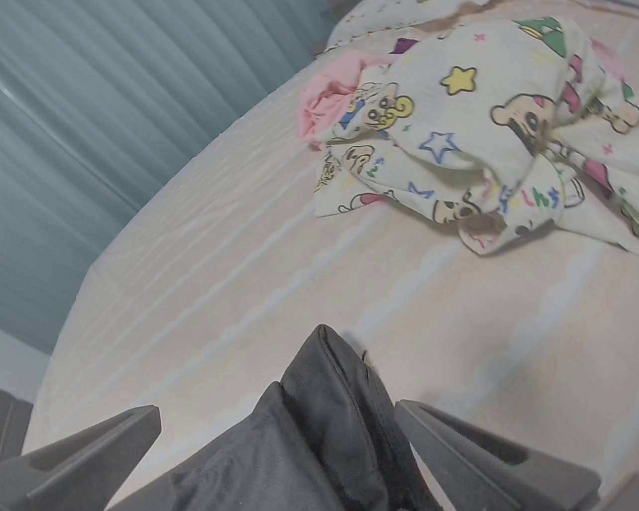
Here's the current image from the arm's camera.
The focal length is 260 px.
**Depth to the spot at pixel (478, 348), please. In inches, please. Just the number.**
5.1

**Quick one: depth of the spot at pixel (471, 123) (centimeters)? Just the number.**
13.3

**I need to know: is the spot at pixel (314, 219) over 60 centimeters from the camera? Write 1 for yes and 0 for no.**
0

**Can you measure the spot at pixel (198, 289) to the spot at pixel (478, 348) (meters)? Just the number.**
0.300

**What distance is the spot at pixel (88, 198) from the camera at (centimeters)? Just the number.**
110.1

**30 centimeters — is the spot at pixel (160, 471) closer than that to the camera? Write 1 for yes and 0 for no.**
1

